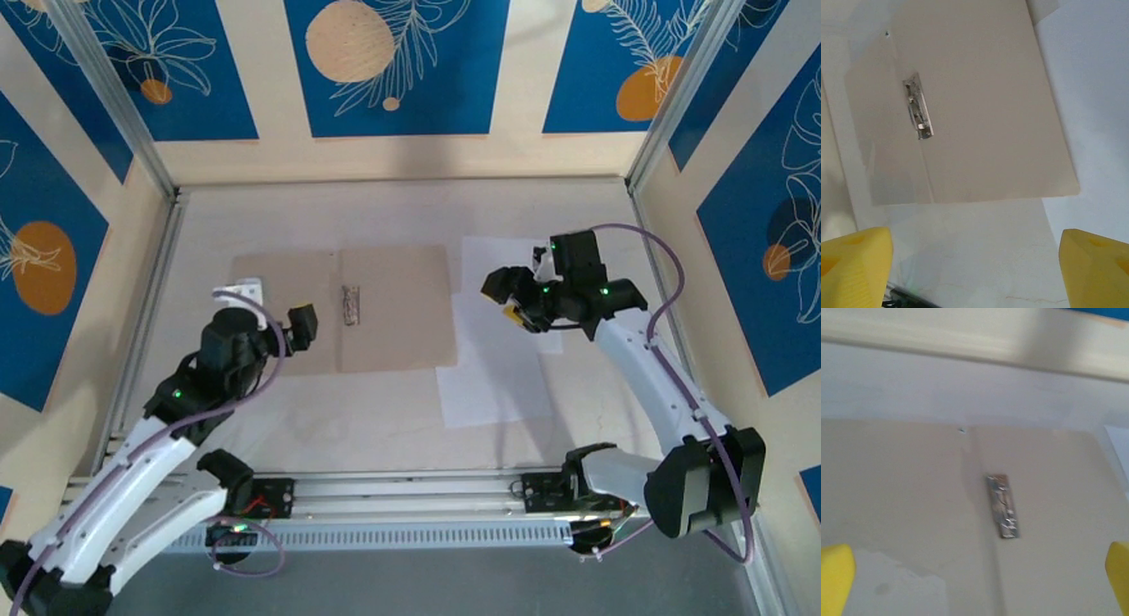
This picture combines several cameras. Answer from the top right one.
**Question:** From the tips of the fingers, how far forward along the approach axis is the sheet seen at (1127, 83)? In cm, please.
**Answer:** Around 14.6cm.

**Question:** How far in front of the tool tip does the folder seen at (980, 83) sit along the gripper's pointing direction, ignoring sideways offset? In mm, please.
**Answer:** Around 253mm.

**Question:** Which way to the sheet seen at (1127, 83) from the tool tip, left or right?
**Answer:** Right.

